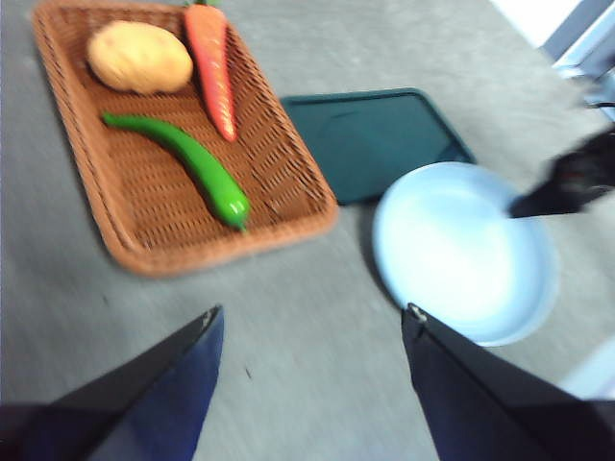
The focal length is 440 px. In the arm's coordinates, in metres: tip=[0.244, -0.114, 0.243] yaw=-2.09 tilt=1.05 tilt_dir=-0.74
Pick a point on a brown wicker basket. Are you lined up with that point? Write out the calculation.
Brown wicker basket: at (159, 228)
Going straight down, the gripper lands at: (200, 460)
Gap right in the picture ≈ -0.063 m
Gap up in the picture ≈ 0.171 m
Picture right, in the arm's axes = (cos(yaw), sin(yaw)) = (cos(-2.09), sin(-2.09)) = (-0.496, -0.868)
Picture up, in the arm's axes = (-sin(yaw), cos(yaw)) = (0.868, -0.496)
Move = gap right × picture right + gap up × picture up = -0.063 × (-0.496, -0.868) + 0.171 × (0.868, -0.496) = (0.180, -0.030) m
Target = tip + move = (0.244, -0.114) + (0.180, -0.030) = (0.424, -0.144) m
Distance to move = √(0.180² + (-0.030)²) = 0.182 m
Lined up (within 0.02 m)? 0.182 ≥ 0.02, so no
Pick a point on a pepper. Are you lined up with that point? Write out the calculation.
Pepper: at (229, 202)
Going straight down, the gripper lands at: (200, 460)
Gap right in the picture ≈ -0.012 m (measured parallel to the ground, though from here the point appears right of the landing spot)
Gap up in the picture ≈ 0.192 m
Picture right, in the arm's axes = (cos(yaw), sin(yaw)) = (cos(-2.09), sin(-2.09)) = (-0.496, -0.868)
Picture up, in the arm's axes = (-sin(yaw), cos(yaw)) = (0.868, -0.496)
Move = gap right × picture right + gap up × picture up = -0.012 × (-0.496, -0.868) + 0.192 × (0.868, -0.496) = (0.173, -0.085) m
Target = tip + move = (0.244, -0.114) + (0.173, -0.085) = (0.417, -0.199) m
Distance to move = √(0.173² + (-0.085)²) = 0.193 m
Lined up (within 0.02 m)? 0.193 ≥ 0.02, so no
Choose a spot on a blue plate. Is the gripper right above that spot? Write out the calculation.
Blue plate: at (479, 268)
Going straight down, the gripper lands at: (200, 460)
Gap right in the picture ≈ 0.292 m
Gap up in the picture ≈ 0.219 m
Picture right, in the arm's axes = (cos(yaw), sin(yaw)) = (cos(-2.09), sin(-2.09)) = (-0.496, -0.868)
Picture up, in the arm's axes = (-sin(yaw), cos(yaw)) = (0.868, -0.496)
Move = gap right × picture right + gap up × picture up = 0.292 × (-0.496, -0.868) + 0.219 × (0.868, -0.496) = (0.045, -0.362) m
Target = tip + move = (0.244, -0.114) + (0.045, -0.362) = (0.289, -0.476) m
Distance to move = √(0.045² + (-0.362)²) = 0.365 m
Lined up (within 0.02 m)? 0.365 ≥ 0.02, so no
